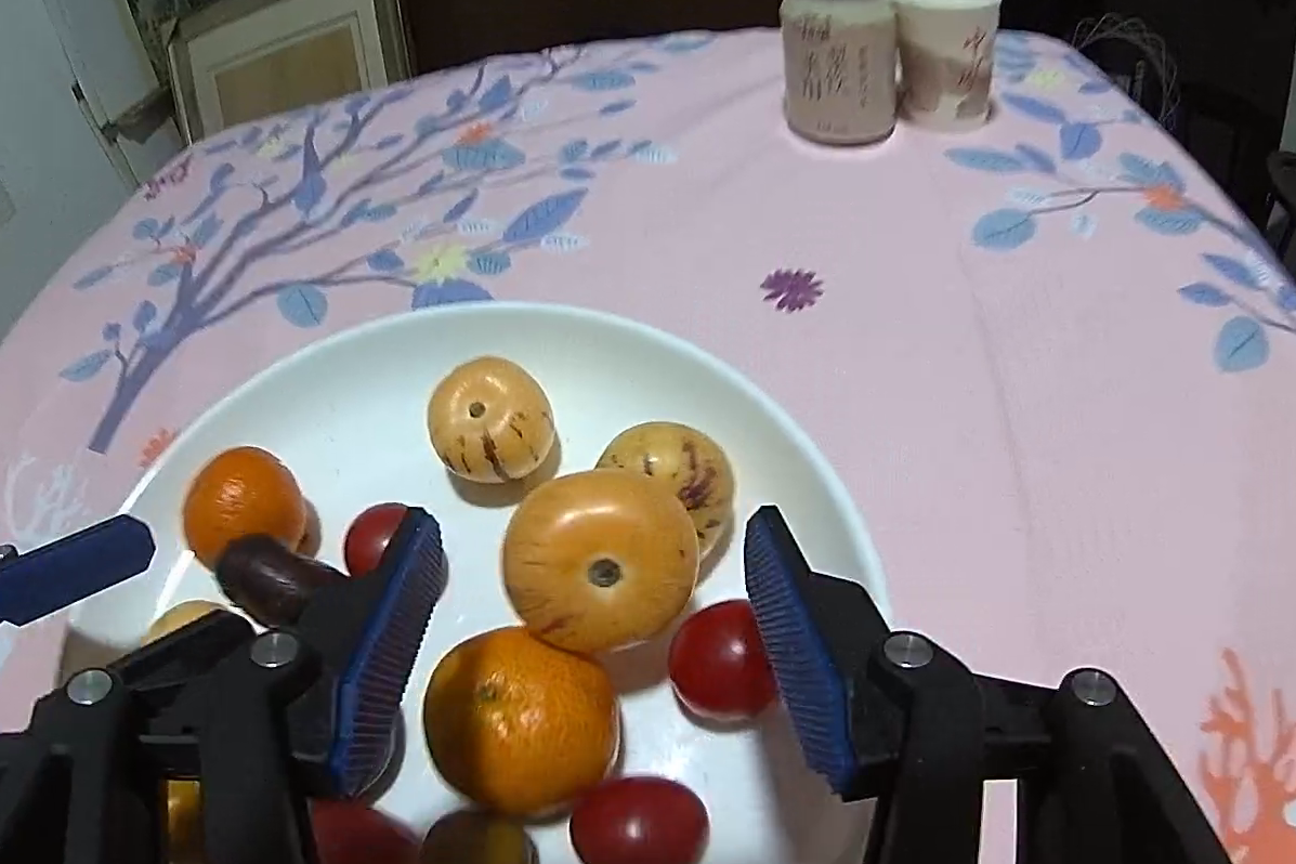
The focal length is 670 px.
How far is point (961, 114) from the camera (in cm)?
32.9
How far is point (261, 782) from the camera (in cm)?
5.2
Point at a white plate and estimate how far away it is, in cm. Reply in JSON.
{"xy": [781, 858], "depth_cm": 11.8}
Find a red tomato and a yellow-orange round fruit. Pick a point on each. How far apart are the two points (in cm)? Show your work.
Red tomato: pixel (720, 672), depth ≈ 13.9 cm
Yellow-orange round fruit: pixel (600, 550), depth ≈ 13.5 cm
Offset across the image ≈ 4.2 cm
Depth offset = 13.9 − 13.5 = 0.4 cm
Distance = √(offset across the image² + depth offset²) = √(4.2² + 0.4²) = 4.2 cm
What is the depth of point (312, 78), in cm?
121.5
